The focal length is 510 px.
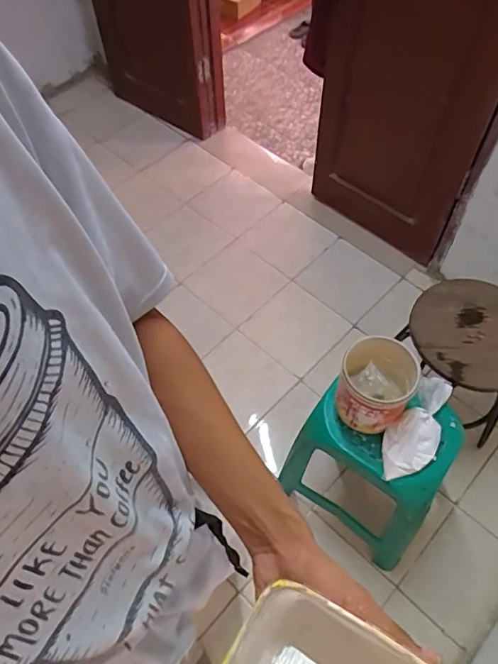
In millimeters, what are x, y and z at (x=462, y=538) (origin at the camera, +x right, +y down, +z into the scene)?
(596, 576, 1421)

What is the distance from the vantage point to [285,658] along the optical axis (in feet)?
1.19

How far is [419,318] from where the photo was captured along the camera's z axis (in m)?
1.31

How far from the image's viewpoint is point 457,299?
4.288ft

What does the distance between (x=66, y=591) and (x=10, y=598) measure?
5.0cm

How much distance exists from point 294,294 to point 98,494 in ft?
5.38

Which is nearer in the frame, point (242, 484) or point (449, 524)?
point (242, 484)

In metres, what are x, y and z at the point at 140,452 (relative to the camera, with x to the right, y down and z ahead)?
(-0.083, 0.092, 0.390)

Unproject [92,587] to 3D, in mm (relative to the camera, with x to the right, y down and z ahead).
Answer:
(-117, 191, 383)

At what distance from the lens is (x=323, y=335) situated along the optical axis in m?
1.80

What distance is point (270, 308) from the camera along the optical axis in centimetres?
193.7

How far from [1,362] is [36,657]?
0.723 ft

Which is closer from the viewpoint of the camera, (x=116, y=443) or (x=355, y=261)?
(x=116, y=443)

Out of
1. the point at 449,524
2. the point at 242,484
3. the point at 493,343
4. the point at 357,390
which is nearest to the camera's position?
the point at 242,484

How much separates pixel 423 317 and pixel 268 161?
139.7 centimetres

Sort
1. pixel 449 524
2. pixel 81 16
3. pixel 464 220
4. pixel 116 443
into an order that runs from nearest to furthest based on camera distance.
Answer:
pixel 116 443, pixel 449 524, pixel 464 220, pixel 81 16

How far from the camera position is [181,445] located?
0.45m

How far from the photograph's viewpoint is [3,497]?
28.5 cm

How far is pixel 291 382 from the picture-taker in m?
1.71

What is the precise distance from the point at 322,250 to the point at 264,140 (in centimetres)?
91.8

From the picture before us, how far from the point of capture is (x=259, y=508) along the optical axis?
1.406 feet

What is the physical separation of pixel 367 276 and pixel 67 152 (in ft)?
5.57
